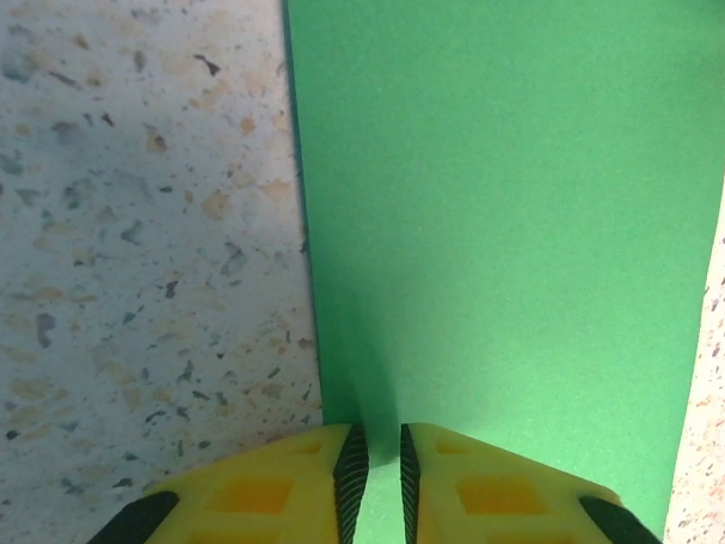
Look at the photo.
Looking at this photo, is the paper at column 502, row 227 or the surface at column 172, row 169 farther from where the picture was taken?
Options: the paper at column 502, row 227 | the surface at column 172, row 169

the paper at column 502, row 227

